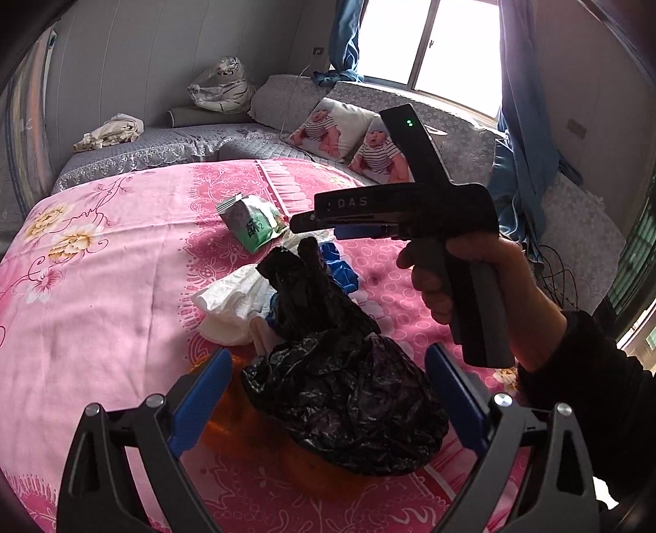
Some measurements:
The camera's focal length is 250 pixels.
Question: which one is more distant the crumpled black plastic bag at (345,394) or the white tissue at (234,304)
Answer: The white tissue.

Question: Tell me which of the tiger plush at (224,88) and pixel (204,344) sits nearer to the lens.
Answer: Pixel (204,344).

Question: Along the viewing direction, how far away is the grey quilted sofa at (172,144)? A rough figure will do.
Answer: 39 inches.

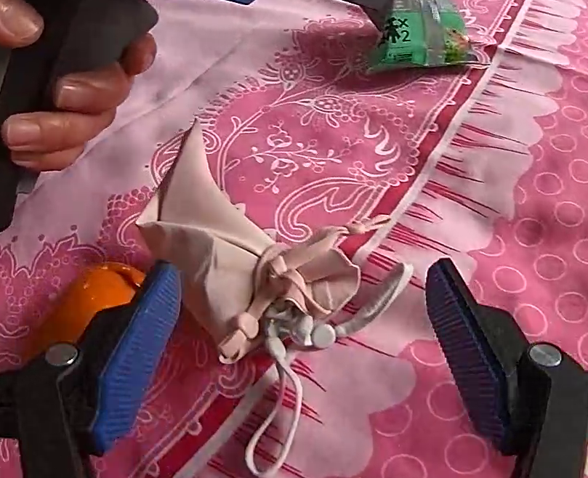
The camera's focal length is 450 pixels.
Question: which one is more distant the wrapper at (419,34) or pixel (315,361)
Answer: The wrapper at (419,34).

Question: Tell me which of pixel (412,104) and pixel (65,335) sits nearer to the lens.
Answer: Pixel (65,335).

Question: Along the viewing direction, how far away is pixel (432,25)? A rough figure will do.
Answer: 9 inches.

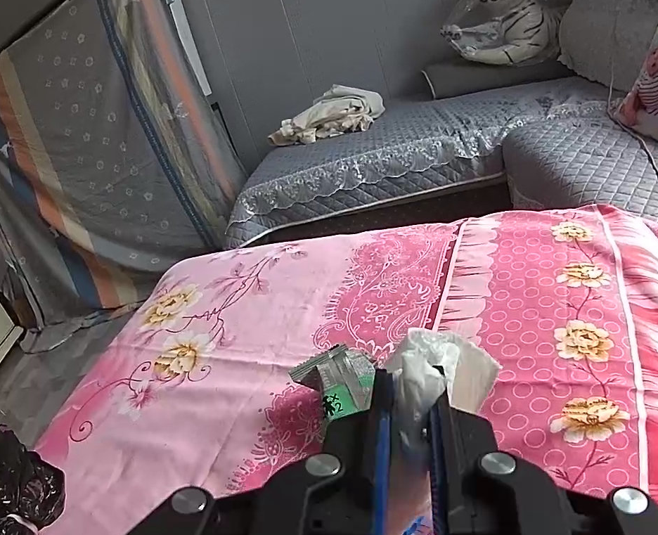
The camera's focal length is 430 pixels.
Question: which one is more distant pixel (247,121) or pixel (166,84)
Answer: Pixel (247,121).

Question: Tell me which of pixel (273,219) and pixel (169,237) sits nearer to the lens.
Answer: Pixel (273,219).

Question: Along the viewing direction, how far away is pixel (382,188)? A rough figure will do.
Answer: 56 inches.

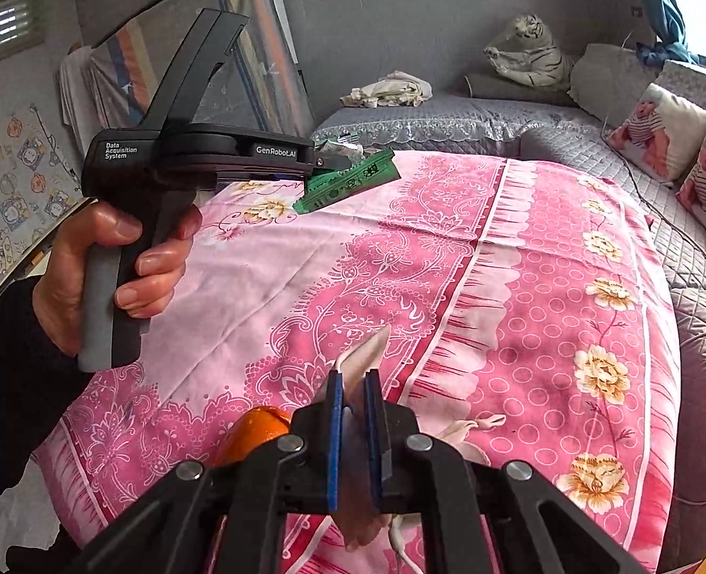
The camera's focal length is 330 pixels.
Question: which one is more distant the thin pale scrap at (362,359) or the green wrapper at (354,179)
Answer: The green wrapper.

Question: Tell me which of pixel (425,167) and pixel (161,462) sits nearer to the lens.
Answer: Pixel (161,462).

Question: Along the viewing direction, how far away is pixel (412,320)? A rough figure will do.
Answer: 11 inches.

